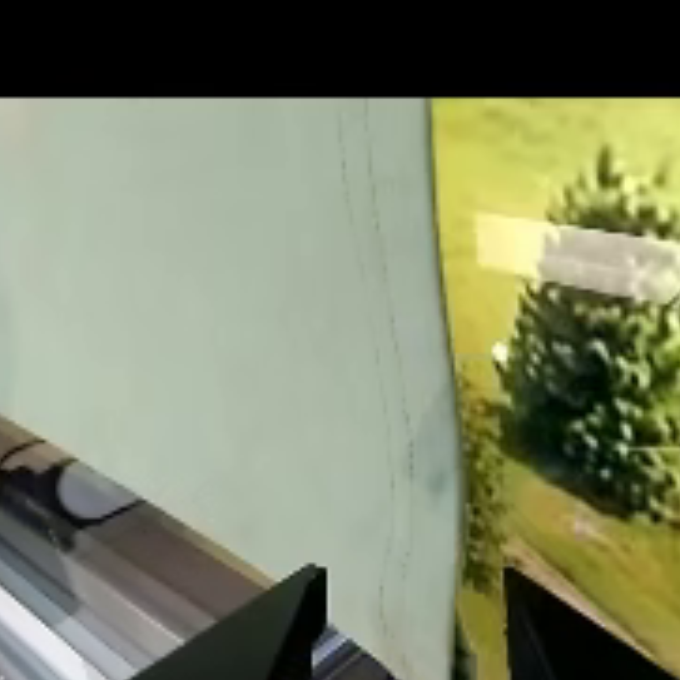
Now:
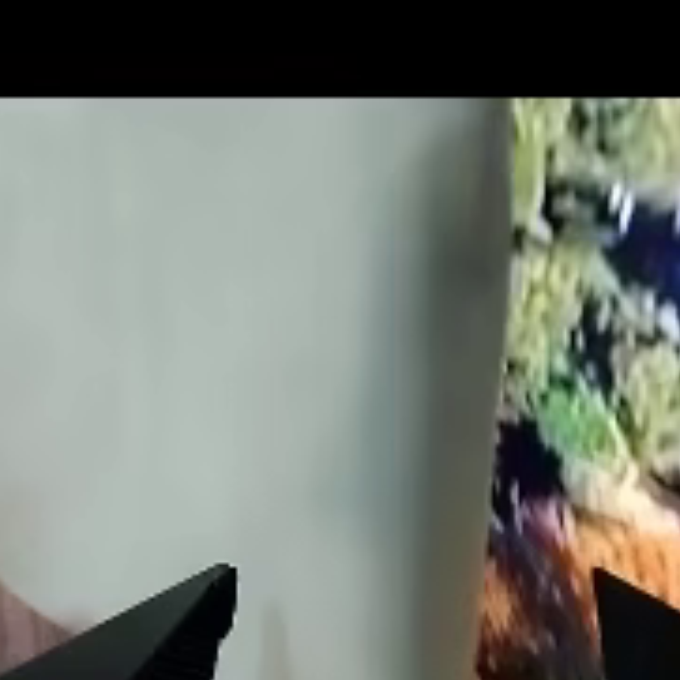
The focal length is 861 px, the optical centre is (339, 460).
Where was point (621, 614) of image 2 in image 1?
on the gripper
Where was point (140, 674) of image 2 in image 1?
on the gripper
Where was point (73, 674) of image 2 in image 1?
on the gripper
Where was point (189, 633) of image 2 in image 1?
on the gripper
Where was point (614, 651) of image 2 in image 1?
on the gripper
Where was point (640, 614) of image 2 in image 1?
on the gripper
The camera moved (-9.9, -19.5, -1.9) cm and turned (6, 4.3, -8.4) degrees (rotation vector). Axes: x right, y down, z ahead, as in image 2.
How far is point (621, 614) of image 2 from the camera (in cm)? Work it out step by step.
Match in image 1: it moves with the camera, so can't triangulate
Depth by eye ~ 14.7 cm
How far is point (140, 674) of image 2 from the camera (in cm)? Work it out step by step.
Match in image 1: it moves with the camera, so can't triangulate
Depth by eye ~ 12.3 cm
